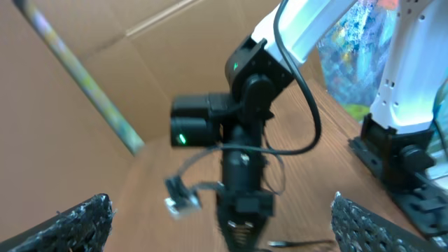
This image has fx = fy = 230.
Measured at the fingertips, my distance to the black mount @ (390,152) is 34.3 centimetres.
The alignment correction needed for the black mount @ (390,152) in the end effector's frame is 24.6 centimetres to the right and 11.0 centimetres down.
